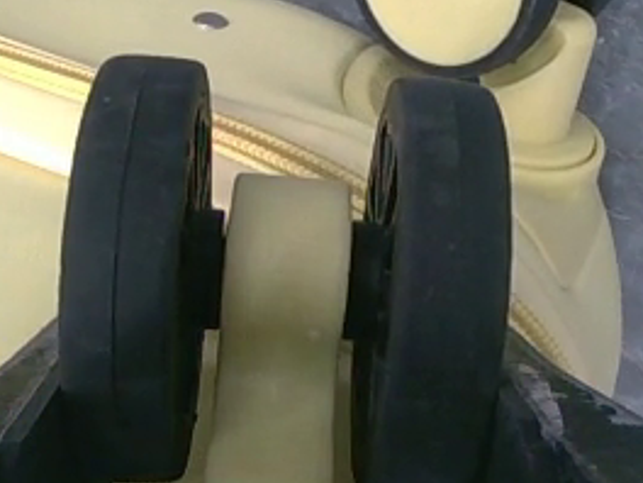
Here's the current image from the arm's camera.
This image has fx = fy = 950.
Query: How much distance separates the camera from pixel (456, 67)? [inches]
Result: Roughly 9.2 in.
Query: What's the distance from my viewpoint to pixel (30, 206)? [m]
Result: Roughly 0.203 m.
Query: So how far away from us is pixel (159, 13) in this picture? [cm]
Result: Roughly 30.0 cm.
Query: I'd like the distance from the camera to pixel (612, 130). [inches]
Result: Roughly 10.8 in.
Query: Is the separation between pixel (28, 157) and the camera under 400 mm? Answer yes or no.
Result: Yes.
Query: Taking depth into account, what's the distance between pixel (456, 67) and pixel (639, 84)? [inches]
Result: Roughly 2.5 in.
